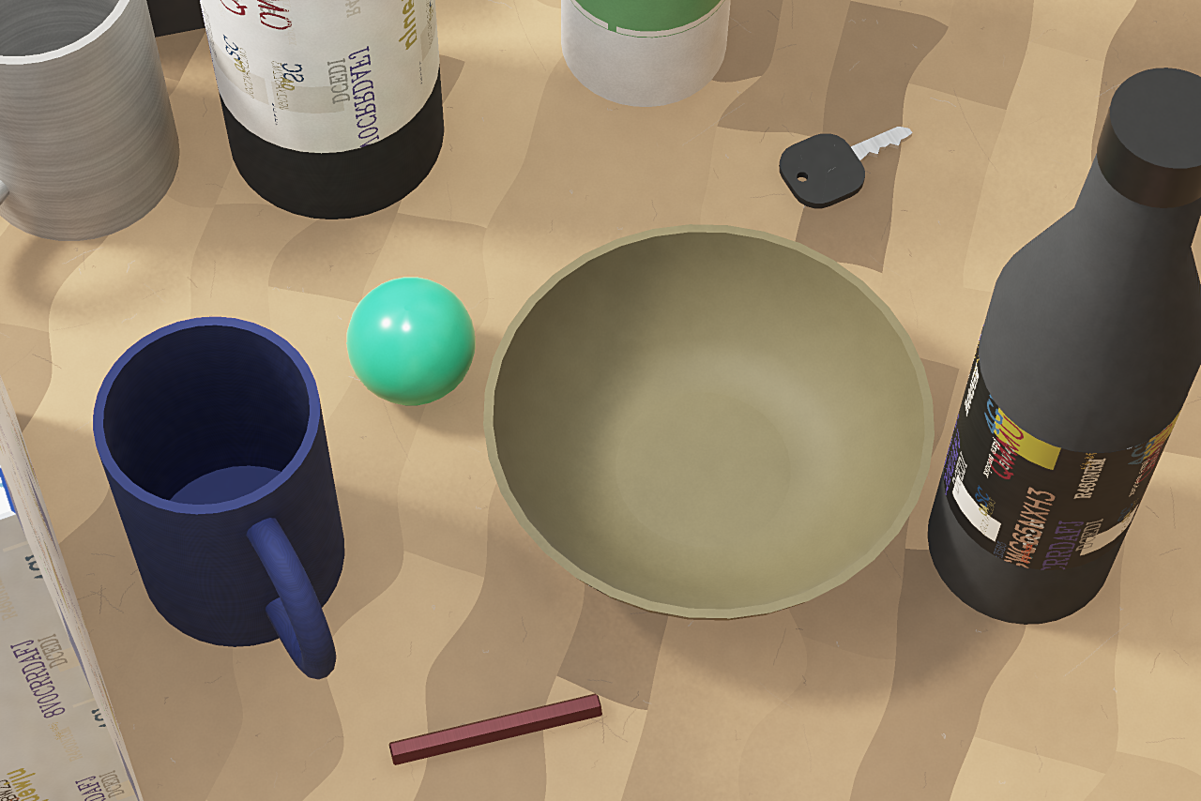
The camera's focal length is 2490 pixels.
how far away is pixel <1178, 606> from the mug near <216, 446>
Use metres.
0.311
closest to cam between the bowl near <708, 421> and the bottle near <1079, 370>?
bottle
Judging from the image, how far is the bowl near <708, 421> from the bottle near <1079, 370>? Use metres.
0.183
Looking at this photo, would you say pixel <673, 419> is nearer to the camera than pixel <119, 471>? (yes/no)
no
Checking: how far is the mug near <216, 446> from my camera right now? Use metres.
0.796
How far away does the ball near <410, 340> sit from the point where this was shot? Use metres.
0.793
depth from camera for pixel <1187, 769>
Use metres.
0.767
